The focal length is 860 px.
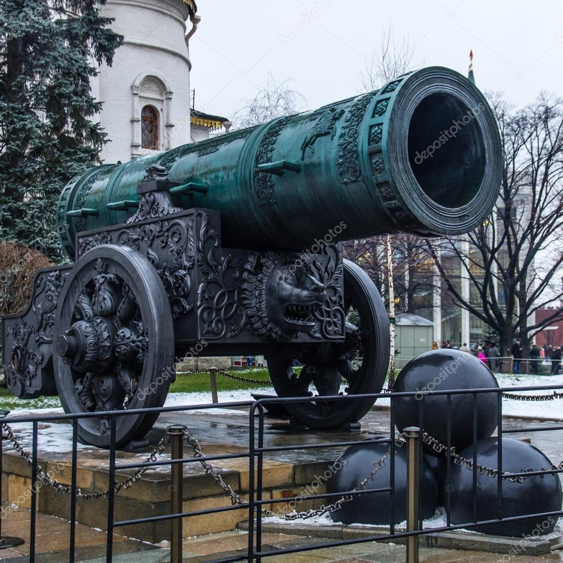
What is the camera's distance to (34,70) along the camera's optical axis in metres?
22.1

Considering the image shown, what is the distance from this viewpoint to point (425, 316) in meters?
54.5

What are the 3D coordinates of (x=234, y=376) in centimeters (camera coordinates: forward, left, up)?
(1203, 66, -134)

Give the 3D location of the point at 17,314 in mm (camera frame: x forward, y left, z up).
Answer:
(7977, 2464, -310)

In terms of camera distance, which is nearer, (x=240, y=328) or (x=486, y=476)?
(x=486, y=476)

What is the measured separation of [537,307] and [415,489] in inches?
867

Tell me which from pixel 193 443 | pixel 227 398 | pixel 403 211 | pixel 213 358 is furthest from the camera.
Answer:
pixel 213 358

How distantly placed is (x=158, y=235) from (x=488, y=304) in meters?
20.6

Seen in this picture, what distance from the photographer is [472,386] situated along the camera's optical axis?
216 inches

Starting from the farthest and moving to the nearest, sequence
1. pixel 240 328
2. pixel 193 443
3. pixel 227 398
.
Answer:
1. pixel 227 398
2. pixel 240 328
3. pixel 193 443

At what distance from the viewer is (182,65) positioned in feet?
98.3

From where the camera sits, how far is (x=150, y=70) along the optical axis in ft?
94.1

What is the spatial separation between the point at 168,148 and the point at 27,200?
7827mm

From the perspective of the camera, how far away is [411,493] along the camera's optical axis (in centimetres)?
427

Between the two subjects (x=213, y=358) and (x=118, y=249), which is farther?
(x=213, y=358)

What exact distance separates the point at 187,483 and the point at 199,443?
4.94 feet

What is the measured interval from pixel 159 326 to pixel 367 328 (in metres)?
2.21

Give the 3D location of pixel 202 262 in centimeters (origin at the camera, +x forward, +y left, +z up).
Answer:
(625, 58, 14)

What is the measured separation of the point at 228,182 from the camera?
633 cm

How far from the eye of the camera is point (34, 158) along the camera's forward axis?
72.4ft

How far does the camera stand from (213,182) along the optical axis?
6.46 metres

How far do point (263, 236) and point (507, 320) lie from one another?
63.0ft
